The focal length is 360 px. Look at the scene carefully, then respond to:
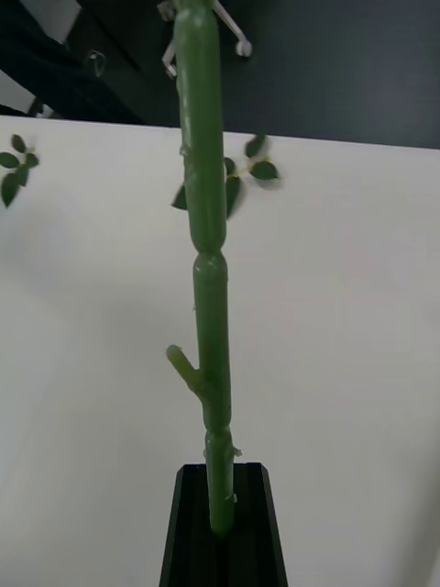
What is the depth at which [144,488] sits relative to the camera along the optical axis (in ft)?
1.372

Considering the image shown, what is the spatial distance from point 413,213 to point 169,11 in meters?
2.057

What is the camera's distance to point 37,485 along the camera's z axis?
0.500 meters

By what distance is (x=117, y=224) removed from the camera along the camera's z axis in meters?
0.564

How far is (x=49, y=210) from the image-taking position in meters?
0.671

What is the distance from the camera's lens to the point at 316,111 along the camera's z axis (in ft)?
4.311

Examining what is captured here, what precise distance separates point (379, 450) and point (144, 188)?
46.3 cm

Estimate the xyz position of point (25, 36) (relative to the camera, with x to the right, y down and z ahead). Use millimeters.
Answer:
(-615, -837, 1154)

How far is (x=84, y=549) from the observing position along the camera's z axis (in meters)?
0.435

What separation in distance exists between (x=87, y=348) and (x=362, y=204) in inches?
16.14

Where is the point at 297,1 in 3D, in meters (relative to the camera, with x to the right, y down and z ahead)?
(0.347, -1.240, 1.505)

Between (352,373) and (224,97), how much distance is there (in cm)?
153.5

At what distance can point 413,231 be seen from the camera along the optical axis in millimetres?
350

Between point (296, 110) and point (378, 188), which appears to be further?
point (296, 110)

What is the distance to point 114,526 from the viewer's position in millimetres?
424

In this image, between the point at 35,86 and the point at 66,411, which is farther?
the point at 35,86

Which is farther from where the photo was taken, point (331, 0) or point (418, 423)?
point (331, 0)

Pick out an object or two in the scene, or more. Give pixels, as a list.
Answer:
- thick green stem [208,275]
